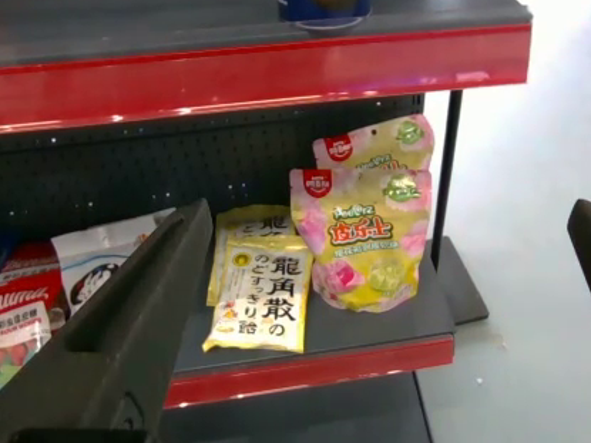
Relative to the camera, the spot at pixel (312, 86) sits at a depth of 32.1 cm.
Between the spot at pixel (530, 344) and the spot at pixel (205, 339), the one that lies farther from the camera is the spot at pixel (530, 344).
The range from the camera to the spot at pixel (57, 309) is 68.0 cm.
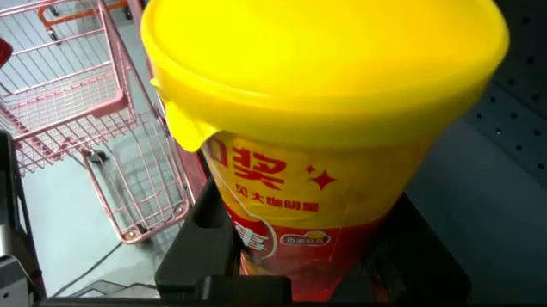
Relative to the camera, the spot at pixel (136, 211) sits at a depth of 120.3 cm.
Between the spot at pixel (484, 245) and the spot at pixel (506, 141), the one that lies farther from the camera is the spot at pixel (506, 141).
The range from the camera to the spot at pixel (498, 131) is 30.2 cm.
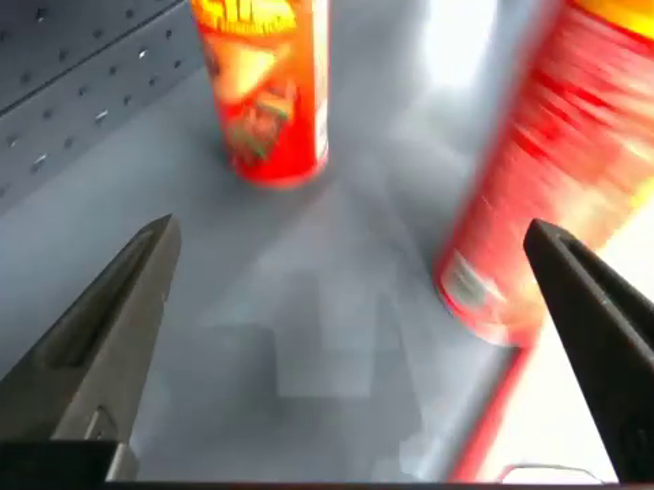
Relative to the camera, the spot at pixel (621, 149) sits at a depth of 13.1 cm.
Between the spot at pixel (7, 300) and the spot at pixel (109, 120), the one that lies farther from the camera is the spot at pixel (109, 120).
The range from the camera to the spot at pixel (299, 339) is 22.9 cm.
